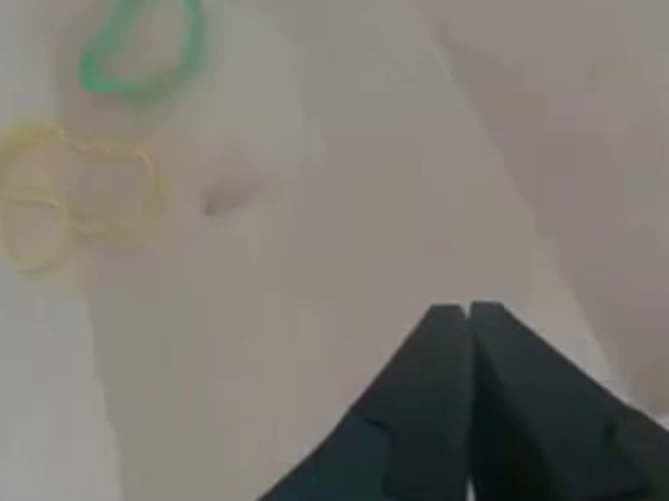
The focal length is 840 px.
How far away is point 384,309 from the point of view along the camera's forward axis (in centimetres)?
23.9

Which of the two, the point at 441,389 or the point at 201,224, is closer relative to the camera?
the point at 441,389

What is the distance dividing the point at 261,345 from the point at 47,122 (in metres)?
0.142

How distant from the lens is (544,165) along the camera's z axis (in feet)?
0.782

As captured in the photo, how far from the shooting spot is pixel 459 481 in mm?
65

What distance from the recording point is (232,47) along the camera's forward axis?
0.306 meters

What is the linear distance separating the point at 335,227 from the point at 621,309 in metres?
0.089

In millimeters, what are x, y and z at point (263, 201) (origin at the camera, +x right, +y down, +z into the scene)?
(-22, -16, 272)

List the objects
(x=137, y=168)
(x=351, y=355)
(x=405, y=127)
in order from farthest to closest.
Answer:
(x=137, y=168) > (x=405, y=127) > (x=351, y=355)

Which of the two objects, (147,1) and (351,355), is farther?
(147,1)

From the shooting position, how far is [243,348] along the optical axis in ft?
0.827

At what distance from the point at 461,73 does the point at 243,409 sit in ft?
0.406

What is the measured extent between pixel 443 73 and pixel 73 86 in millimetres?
152

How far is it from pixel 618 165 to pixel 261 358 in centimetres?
11.7

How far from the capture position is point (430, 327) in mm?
100

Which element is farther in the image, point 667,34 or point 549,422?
point 667,34

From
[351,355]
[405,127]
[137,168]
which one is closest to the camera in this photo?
[351,355]

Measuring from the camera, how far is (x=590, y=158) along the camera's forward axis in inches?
9.22

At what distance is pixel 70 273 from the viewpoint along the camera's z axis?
0.290 metres

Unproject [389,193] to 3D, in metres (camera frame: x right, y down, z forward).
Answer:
(0.017, -0.017, 0.255)

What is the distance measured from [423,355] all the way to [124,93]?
10.05 inches

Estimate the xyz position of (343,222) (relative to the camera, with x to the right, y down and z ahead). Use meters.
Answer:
(0.003, -0.009, 0.257)

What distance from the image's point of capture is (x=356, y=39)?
28.5 centimetres
